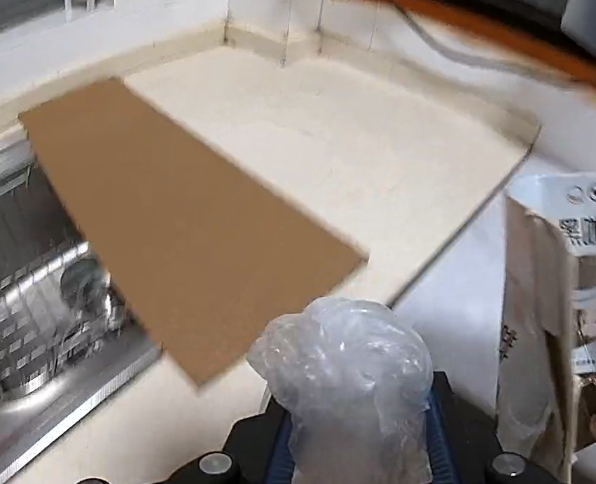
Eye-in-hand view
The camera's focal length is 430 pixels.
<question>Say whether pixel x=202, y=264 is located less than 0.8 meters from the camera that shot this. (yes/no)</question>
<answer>Yes</answer>
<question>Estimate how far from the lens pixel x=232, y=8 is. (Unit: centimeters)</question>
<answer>69.6 centimeters</answer>
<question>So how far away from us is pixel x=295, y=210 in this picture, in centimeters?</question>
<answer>37.2 centimeters</answer>
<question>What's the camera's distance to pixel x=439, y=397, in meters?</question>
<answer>0.103 meters</answer>
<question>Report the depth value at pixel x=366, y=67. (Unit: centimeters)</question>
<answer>65.7 centimeters</answer>
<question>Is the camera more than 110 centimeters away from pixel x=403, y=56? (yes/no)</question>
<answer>No</answer>
